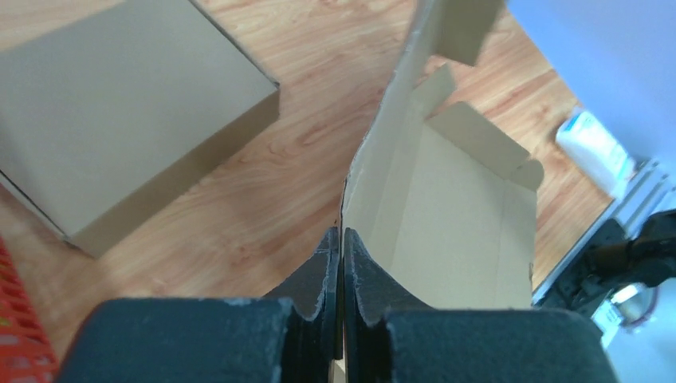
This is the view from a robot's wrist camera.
Query: Left or right: which lateral move takes the gripper away from the basket @ (29, 365)?
Result: Right.
Query: If only the gripper can move, must it move right to line up with the cardboard @ (125, 88)? Answer yes or no.
Result: No.
Query: Looking from the basket @ (29, 365) in the image, is the cardboard @ (125, 88) up or down?
Result: Up.
Query: Is 15cm of forward travel enough to carry the fingertips beyond the point where they line up with the cardboard @ (125, 88)? Answer yes or no.
Result: No.
